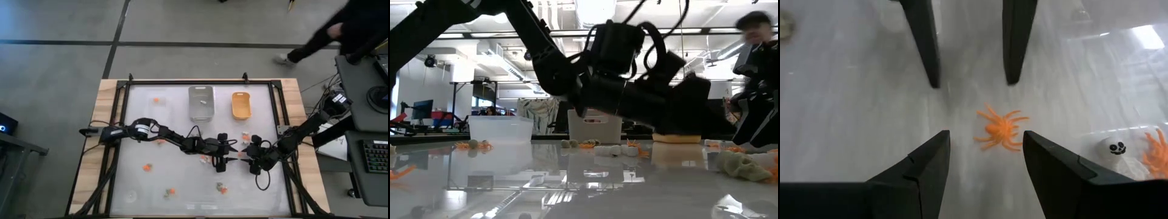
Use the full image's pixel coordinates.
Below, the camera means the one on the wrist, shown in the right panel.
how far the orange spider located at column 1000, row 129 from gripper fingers I'd put it at 15 mm.
